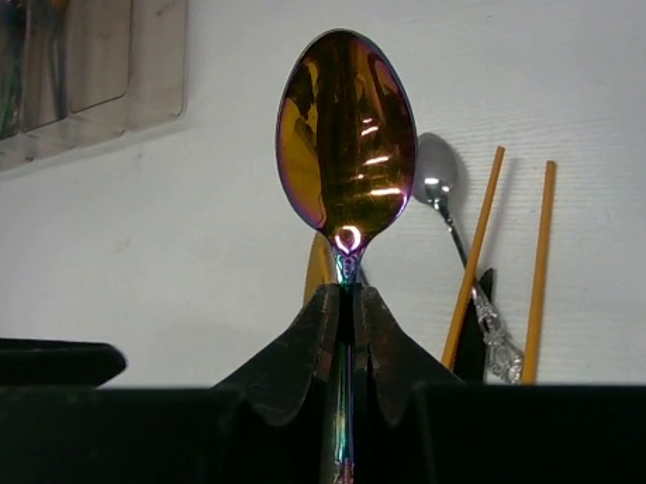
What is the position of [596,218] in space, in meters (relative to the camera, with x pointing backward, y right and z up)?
(-0.295, 0.149, 0.013)

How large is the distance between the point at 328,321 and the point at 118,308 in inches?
17.01

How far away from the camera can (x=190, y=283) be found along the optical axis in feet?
1.501

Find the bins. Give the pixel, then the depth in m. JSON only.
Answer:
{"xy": [83, 11], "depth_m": 0.585}

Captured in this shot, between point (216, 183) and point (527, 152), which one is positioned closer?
point (527, 152)

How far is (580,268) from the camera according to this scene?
29.7 centimetres

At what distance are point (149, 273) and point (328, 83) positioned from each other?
0.394 meters

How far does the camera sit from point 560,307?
11.85 inches

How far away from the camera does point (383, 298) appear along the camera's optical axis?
0.360m

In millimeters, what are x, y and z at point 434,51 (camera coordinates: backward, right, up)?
(-358, 73, 126)

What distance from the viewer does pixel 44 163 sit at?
0.595 meters

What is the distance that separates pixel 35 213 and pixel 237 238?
11.24 inches

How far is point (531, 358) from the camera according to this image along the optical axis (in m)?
0.305

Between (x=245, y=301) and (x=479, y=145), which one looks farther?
(x=245, y=301)

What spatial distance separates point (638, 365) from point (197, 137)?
14.28 inches

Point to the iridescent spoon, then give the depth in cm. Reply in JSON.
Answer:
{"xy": [346, 138], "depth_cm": 13.1}

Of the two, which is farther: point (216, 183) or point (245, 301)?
point (216, 183)

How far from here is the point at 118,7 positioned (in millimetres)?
551

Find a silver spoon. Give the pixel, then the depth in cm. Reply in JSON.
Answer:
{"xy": [435, 187], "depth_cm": 33.8}

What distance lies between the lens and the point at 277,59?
43.2 centimetres
